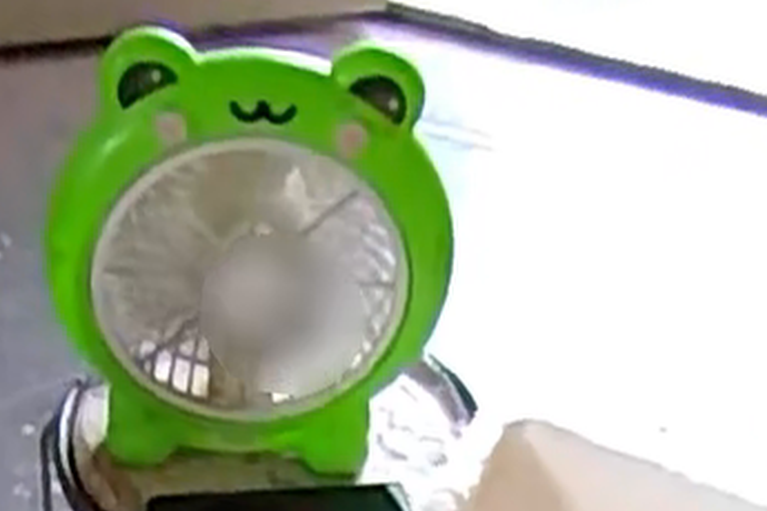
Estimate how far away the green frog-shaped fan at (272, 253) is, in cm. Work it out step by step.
Endpoints: (146, 24), (146, 468)
Physical size: about 27.1 cm
Size in the image = 468 - 24 = 444 px
Focal length: about 1450 px
Distance = focal length * physical size / size in the image = 1450 * 27.1 / 444 = 88.5 cm
